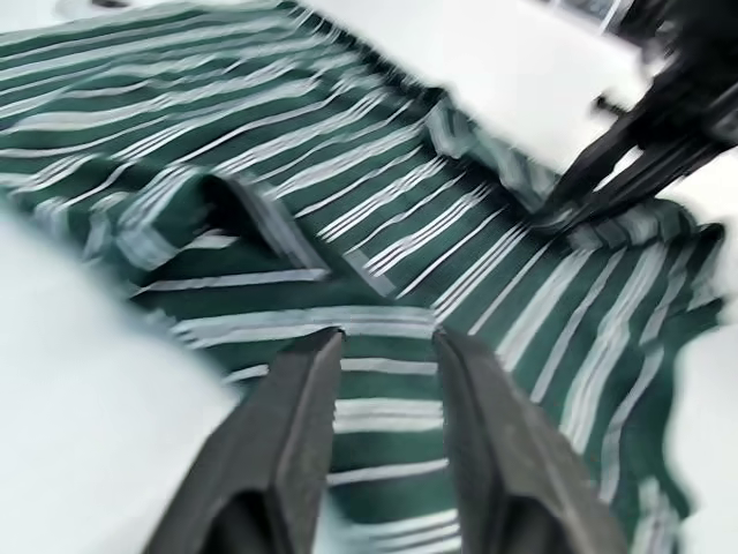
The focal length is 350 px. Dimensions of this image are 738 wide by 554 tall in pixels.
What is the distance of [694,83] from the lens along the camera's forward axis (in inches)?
6.96

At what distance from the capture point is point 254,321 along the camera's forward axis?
0.14 metres

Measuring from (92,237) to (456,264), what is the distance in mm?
167

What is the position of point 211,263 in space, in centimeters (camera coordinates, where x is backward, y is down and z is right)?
(-14.9, -1.4, -7.0)

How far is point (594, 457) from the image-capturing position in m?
0.14

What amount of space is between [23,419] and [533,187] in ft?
0.92

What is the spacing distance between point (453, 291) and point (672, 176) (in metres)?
0.14

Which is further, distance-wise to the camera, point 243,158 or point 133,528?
point 243,158

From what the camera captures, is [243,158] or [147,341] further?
[243,158]

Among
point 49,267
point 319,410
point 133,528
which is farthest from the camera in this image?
point 49,267

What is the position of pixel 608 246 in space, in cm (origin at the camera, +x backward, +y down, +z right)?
(-22.9, -3.3, 15.1)

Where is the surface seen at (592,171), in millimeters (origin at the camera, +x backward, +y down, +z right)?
(-210, -75, 129)

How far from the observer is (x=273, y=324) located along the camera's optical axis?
143 mm

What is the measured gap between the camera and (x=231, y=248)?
15.3 cm

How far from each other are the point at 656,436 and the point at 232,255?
206mm

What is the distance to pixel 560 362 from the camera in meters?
0.17

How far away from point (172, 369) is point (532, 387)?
149 millimetres

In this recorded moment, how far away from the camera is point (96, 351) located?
4.96 inches

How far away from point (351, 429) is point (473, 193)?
172 mm

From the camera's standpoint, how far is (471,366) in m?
0.07

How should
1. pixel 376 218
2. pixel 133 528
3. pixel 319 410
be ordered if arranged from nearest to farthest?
pixel 319 410 → pixel 133 528 → pixel 376 218

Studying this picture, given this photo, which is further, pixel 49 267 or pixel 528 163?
pixel 528 163

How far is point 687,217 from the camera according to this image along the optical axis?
0.26 meters
